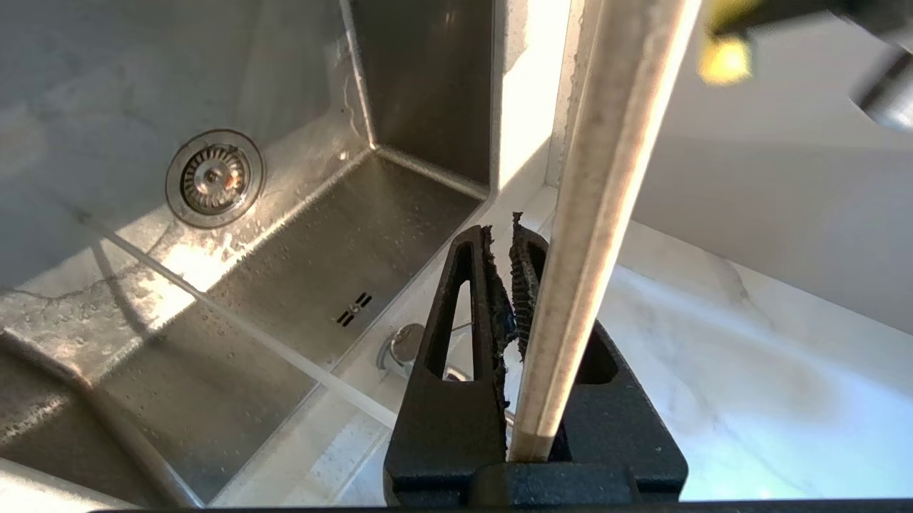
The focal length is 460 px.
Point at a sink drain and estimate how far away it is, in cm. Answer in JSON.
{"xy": [214, 180], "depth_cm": 50.8}
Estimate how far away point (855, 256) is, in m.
0.589
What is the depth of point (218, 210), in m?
0.528
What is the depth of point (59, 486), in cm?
27.2
